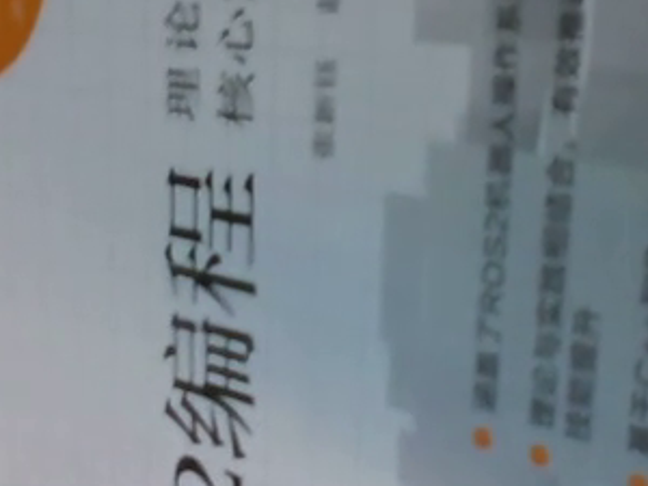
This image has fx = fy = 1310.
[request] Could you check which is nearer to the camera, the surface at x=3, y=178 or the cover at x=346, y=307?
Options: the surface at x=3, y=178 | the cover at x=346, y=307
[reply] the cover at x=346, y=307
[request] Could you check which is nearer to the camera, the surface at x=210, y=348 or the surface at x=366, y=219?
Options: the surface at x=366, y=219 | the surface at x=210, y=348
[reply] the surface at x=366, y=219
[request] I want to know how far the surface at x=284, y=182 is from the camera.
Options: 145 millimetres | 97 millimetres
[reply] 145 millimetres
